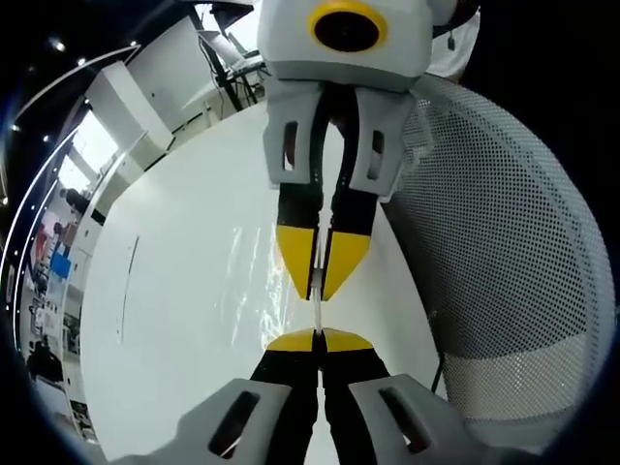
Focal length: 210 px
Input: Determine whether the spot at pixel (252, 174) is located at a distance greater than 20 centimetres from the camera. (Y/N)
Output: Y.
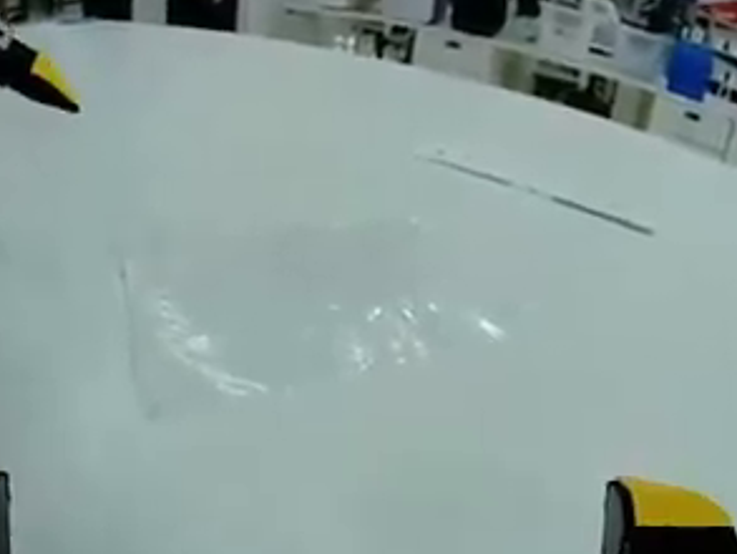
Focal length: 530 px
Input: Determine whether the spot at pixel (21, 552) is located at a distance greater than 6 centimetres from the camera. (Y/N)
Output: Y.
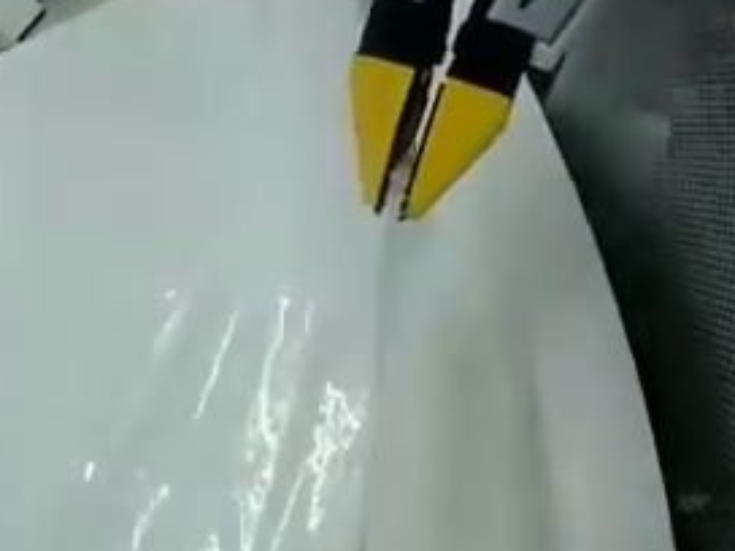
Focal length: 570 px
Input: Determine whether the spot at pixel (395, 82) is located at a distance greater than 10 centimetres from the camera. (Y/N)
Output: Y.
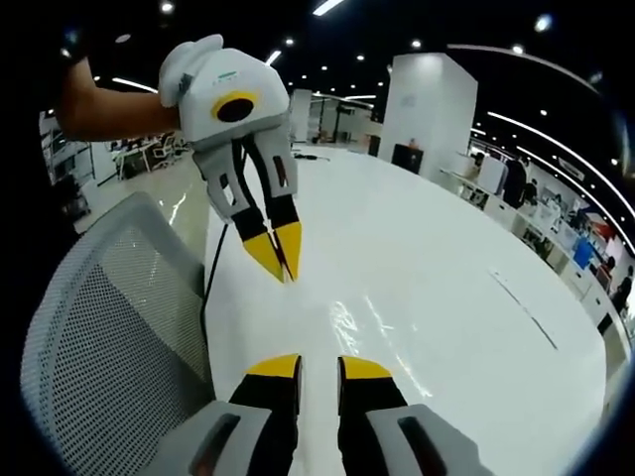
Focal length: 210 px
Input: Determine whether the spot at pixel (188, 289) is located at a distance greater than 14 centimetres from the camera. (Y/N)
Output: Y.
